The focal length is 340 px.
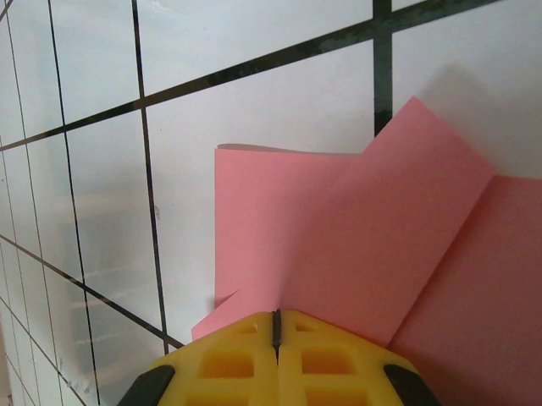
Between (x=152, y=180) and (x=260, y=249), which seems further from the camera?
(x=152, y=180)

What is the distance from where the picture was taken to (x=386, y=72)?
6.7 cm

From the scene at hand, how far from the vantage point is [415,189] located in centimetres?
6.3

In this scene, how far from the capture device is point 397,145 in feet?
0.210

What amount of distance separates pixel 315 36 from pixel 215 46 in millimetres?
37

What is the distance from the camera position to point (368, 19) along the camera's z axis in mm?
68

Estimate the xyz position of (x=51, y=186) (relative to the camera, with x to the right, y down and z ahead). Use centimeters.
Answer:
(-15.5, -1.4, 23.5)

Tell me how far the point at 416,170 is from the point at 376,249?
0.72 inches

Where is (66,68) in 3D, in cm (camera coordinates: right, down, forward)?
(-11.5, -7.7, 18.6)

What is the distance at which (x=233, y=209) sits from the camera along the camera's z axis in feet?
0.333

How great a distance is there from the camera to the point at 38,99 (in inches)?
9.04

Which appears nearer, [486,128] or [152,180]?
[486,128]

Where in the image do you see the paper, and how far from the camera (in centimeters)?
(373, 245), 7.1 centimeters

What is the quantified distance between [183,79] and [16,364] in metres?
0.537

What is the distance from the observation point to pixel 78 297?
8.86 inches

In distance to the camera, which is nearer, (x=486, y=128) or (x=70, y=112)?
(x=486, y=128)

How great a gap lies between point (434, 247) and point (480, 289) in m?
0.010

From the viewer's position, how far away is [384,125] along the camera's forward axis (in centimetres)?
6.8
